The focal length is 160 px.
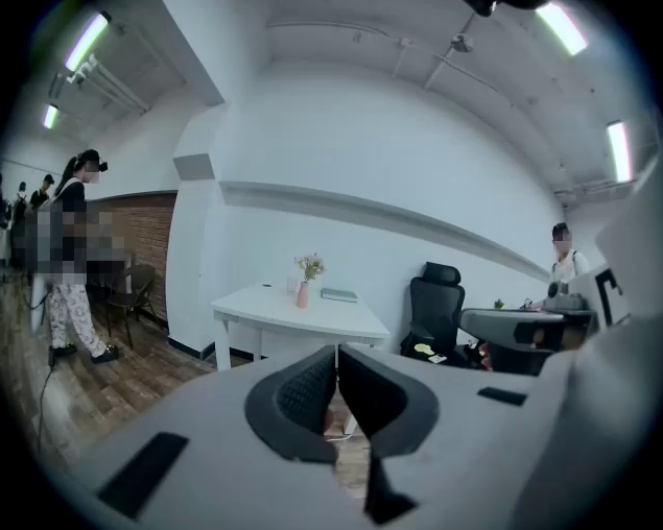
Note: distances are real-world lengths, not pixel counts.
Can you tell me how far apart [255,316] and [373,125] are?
1.549 m

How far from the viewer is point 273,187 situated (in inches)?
42.88

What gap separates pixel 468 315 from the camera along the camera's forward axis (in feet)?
0.410

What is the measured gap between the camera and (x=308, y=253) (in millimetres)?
1211

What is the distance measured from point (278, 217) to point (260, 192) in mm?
278

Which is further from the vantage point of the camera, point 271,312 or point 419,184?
point 419,184

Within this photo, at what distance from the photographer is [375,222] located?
1214 millimetres

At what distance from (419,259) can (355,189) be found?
2.565ft

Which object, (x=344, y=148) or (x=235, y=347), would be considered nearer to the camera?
(x=344, y=148)

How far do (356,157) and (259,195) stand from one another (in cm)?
82.6

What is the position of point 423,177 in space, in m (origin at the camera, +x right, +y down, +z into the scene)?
(0.722, -0.689, 1.043)

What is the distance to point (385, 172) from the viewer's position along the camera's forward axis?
1.034 meters

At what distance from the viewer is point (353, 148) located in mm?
1018

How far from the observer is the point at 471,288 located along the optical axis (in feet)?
4.172

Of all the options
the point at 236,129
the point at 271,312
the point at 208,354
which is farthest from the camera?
the point at 208,354

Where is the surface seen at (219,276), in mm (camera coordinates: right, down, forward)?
(-964, 104, 1199)

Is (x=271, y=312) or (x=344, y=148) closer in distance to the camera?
(x=271, y=312)

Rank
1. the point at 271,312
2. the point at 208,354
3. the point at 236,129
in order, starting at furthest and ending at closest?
the point at 208,354
the point at 236,129
the point at 271,312

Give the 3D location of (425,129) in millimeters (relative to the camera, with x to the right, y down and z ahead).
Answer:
(833, -1208, 1015)

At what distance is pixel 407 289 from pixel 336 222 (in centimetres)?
81.2

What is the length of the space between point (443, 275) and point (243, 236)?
1.679 metres

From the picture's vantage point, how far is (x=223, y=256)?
1.192 meters

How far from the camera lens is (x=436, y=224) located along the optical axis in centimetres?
118.7
